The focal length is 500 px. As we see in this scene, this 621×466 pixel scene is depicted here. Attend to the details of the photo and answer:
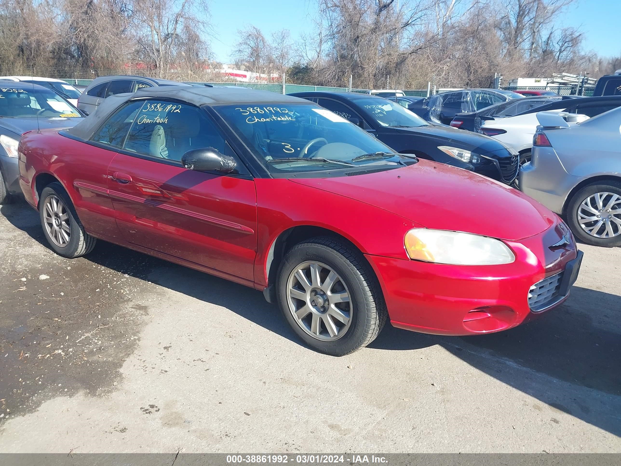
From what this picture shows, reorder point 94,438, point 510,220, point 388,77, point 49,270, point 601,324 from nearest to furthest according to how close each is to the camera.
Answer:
point 94,438 → point 510,220 → point 601,324 → point 49,270 → point 388,77

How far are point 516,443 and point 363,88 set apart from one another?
1409 inches

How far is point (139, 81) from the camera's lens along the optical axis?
10.4m

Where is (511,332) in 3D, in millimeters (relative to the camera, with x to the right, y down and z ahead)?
(1417, 699, 3531)

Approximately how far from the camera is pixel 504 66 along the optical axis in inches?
1622

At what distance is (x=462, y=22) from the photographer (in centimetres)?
3719

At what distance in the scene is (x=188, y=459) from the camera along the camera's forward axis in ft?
7.58

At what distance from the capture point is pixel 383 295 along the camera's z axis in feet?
9.59

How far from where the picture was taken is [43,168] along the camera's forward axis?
4.57m

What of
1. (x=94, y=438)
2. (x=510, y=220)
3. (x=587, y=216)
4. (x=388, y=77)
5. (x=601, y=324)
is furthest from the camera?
(x=388, y=77)

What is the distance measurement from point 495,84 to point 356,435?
2548 centimetres

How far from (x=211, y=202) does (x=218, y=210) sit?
8 centimetres

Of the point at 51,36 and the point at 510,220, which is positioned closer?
the point at 510,220

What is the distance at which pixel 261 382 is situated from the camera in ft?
9.55

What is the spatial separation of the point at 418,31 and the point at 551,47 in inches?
849

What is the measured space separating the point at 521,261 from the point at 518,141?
603 cm

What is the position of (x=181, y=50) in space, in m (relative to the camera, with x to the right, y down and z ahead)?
(-8.12, -11.46, 31.50)

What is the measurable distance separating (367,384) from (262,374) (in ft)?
2.05

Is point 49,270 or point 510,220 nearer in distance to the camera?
point 510,220

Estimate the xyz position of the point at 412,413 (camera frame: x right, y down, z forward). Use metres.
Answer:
(0.54, 0.95, 2.66)

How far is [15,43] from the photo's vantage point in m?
29.8

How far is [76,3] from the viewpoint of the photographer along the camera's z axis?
29125mm

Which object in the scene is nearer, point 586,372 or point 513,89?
point 586,372
